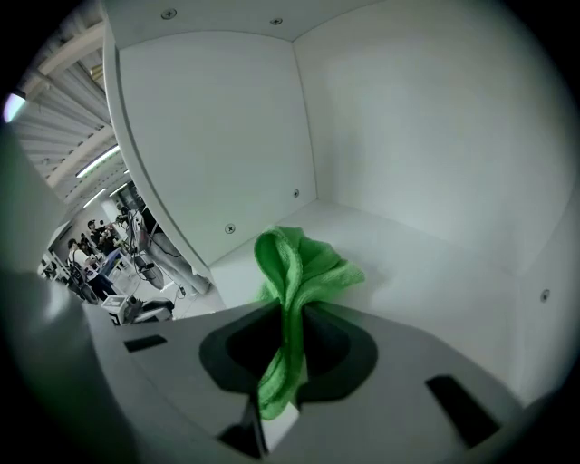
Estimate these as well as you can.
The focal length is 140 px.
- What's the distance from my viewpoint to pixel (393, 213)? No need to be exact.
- 178 mm
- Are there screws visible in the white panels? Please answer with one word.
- Yes
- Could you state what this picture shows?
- The picture shows a robotic or hand-held gripper grasping a piece of green fabric within a white enclosure, with a busy room visible to the left.
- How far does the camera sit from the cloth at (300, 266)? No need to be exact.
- 104 mm
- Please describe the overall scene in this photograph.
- A gripper holds a crumpled green cloth inside a white, box-like compartment with visible screws in its panels. To the left, beyond the edge of the compartment, a room with ceiling lights, people and various equipment can be seen. The corners of the image are dark, and the view is strongly curved by the lens.
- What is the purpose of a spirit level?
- A spirit level is used to check whether a surface is horizontal or vertical.
